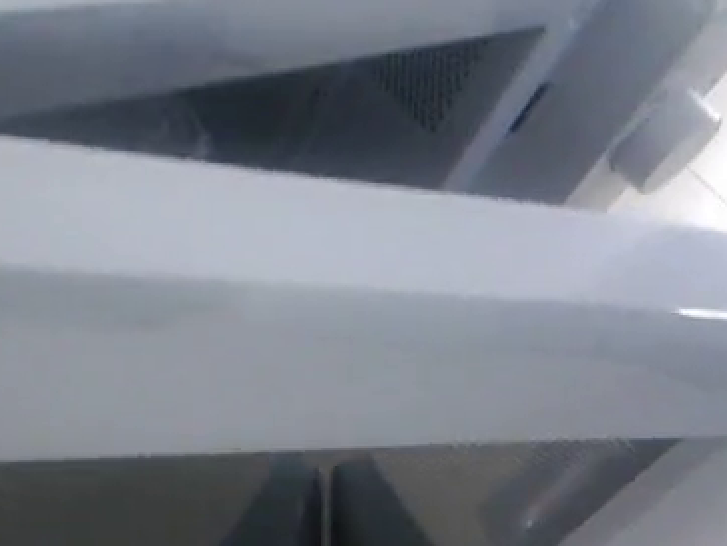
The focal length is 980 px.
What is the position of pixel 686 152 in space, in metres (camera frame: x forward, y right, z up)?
(0.415, 0.134, 0.050)

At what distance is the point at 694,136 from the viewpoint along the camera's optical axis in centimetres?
40.8

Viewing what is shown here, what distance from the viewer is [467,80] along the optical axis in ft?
1.22

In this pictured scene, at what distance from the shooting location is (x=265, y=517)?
0.10 m

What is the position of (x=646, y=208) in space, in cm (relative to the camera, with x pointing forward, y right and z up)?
(75.7, 21.4, 4.9)

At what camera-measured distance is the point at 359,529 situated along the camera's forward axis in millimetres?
96

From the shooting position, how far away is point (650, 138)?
15.71 inches

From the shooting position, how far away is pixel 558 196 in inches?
15.94

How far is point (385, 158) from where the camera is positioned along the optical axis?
40.5 centimetres

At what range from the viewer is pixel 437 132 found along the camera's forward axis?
0.39 meters

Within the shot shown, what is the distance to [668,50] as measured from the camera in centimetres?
36.2

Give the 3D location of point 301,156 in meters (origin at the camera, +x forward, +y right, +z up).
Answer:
(0.424, -0.027, 0.050)
